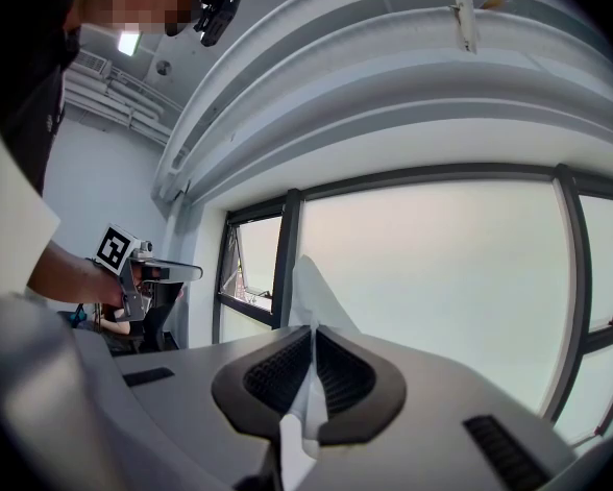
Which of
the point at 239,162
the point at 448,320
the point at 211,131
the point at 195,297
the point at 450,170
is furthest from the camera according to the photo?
the point at 195,297

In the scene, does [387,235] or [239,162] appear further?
[239,162]

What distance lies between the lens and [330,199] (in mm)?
992

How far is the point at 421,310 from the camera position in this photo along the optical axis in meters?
0.589

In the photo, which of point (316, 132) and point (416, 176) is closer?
point (416, 176)

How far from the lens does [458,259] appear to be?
537 millimetres

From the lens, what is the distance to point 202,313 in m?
1.325

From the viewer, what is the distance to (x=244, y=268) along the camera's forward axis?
1567 millimetres

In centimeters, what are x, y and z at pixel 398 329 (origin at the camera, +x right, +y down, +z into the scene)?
(43.8, 40.4, 62.5)

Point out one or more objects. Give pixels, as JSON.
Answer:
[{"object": "white tissue", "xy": [315, 287]}]

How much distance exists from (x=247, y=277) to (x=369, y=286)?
1.196 meters

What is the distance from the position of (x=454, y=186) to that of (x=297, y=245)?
38.50 inches

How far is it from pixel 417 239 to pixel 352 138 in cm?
55.6

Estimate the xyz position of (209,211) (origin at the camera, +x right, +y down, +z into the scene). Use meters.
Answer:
(-0.958, -0.341, 1.416)

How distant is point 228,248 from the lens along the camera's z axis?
1.535m

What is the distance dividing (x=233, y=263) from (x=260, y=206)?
27.38 inches

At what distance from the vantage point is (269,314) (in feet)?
3.251

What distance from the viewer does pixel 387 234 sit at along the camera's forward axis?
75.5cm
